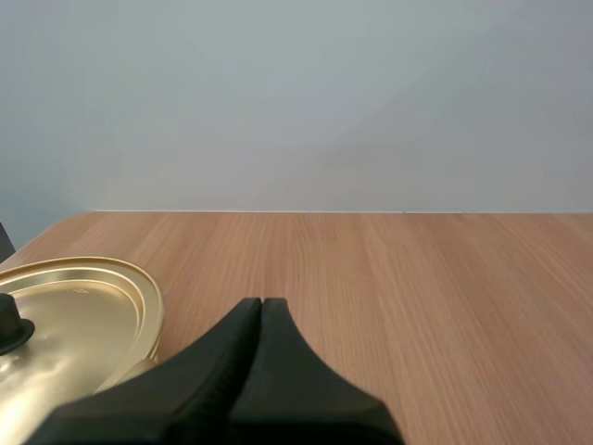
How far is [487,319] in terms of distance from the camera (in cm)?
31.9

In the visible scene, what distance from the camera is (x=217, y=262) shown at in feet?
1.310

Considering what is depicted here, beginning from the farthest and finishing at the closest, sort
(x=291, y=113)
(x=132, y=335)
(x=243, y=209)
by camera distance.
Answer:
(x=243, y=209), (x=291, y=113), (x=132, y=335)

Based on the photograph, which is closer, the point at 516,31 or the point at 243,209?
the point at 516,31

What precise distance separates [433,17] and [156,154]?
0.366m

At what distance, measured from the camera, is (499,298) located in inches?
13.53

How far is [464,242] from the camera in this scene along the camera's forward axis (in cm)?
43.1

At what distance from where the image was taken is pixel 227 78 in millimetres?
418

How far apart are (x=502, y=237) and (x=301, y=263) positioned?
25.3 centimetres

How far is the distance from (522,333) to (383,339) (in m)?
0.120

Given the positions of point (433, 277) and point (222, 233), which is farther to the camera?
point (222, 233)

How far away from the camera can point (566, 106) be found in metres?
0.427

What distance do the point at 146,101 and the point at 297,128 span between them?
0.186 metres

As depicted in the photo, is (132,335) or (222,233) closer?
(132,335)

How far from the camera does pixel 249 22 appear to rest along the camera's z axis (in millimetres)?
388

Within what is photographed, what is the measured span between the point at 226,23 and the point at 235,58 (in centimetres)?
3.6

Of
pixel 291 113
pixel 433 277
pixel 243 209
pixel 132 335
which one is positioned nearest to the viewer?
pixel 132 335

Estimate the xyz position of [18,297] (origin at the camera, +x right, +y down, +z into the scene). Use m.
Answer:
(-0.203, 0.054, 0.255)

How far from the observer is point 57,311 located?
9.64 inches

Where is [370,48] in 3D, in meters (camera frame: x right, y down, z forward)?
(0.075, -0.193, 0.400)

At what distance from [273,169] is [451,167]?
0.762 feet

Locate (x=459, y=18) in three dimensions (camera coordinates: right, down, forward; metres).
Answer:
(0.168, -0.219, 0.384)

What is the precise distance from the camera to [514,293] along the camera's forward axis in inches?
13.73
